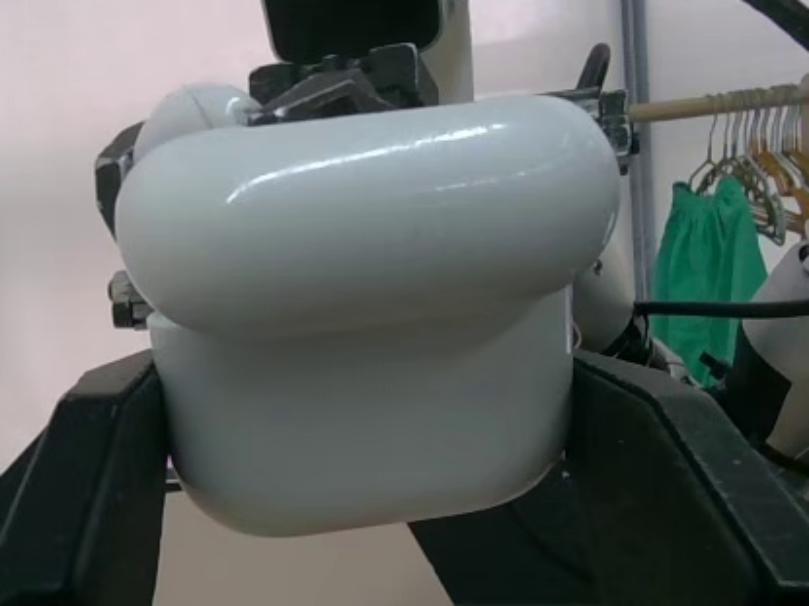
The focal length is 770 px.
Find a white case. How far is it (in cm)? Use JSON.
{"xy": [369, 312], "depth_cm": 8.0}
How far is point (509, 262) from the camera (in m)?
0.076
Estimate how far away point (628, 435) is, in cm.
8.1
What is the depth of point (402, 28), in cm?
17.4
